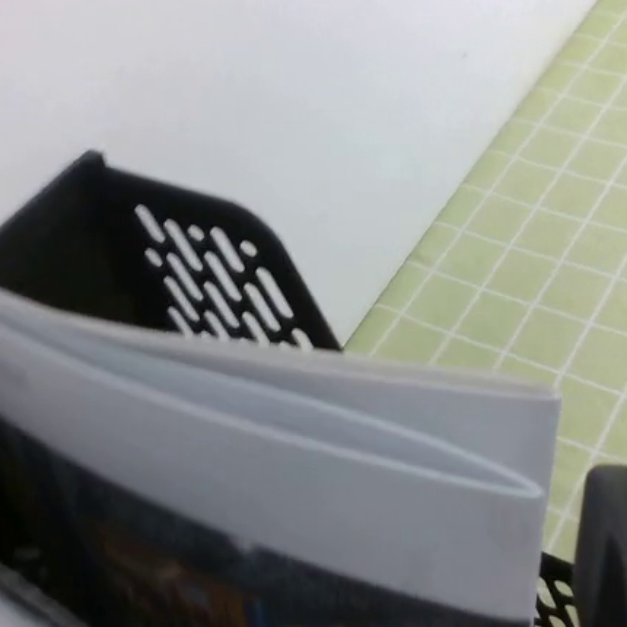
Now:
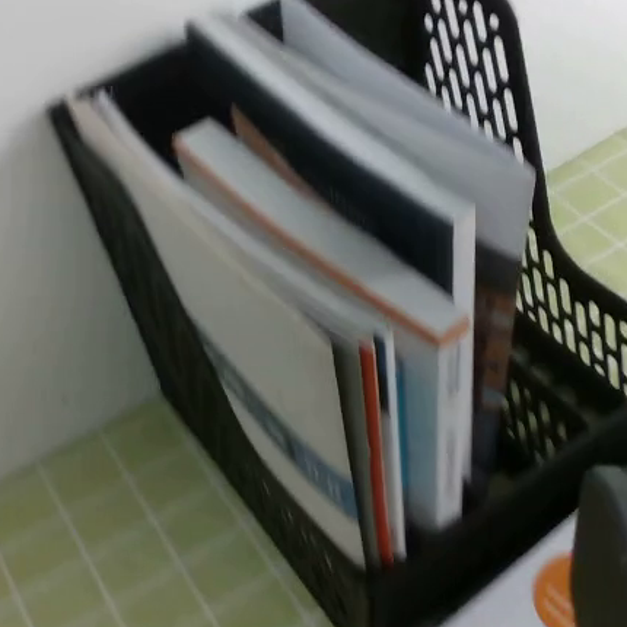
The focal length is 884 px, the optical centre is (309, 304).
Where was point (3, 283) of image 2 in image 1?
out of view
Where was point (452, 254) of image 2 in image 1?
out of view
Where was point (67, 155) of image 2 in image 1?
out of view
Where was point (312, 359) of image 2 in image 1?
out of view
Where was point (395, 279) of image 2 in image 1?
out of view
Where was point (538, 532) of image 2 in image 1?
out of view
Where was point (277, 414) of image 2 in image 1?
out of view
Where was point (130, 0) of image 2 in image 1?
out of view
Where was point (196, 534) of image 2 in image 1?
out of view
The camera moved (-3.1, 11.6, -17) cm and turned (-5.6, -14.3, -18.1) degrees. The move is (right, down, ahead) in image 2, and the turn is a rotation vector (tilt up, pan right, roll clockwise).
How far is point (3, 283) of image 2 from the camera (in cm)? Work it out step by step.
Same point in image 1: out of view, so can't triangulate
Depth ≈ 55.1 cm
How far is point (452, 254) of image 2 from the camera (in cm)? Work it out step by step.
Same point in image 1: out of view, so can't triangulate
Depth ≈ 36.1 cm
